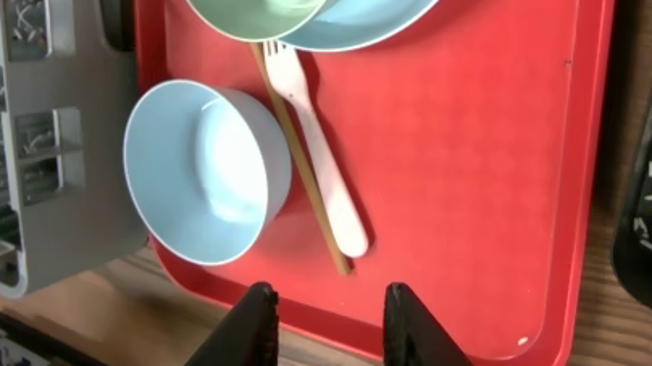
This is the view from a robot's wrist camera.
The lateral correction needed for the white fork located at (286,73) is to the left.
Right now, the red tray located at (457,107) is 8.2 inches from the gripper tips.
The forward offset of the white fork located at (286,73) from the gripper's fingertips along the tool axis is 9.2 inches.
